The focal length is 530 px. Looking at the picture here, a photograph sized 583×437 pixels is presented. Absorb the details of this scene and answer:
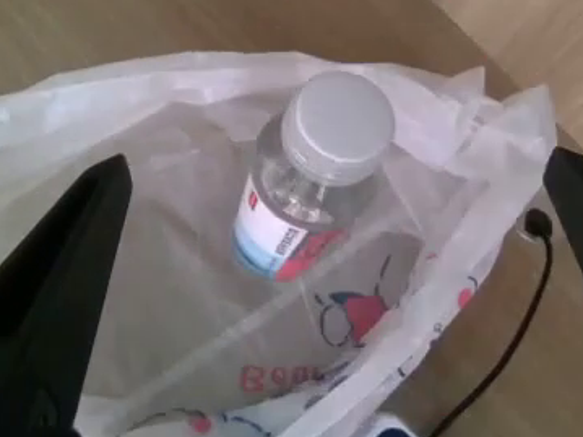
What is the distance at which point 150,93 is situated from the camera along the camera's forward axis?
0.281 metres

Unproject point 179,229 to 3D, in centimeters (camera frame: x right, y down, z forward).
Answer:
(-6.6, 0.6, 31.7)

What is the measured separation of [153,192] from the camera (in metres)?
0.312

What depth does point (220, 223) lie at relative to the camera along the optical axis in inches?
12.74

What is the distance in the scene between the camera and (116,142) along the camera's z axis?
294mm

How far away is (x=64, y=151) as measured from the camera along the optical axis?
0.286 metres

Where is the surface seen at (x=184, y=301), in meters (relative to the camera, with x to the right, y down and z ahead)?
(-0.062, 0.048, 0.312)

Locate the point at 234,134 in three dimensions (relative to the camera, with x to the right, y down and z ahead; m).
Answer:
(-0.033, -0.050, 0.311)

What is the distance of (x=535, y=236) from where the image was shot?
388 millimetres

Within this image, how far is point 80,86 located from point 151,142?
0.052 m

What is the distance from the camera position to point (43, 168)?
0.933 feet

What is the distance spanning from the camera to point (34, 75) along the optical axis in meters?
0.344

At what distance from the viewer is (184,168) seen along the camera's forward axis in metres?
0.315
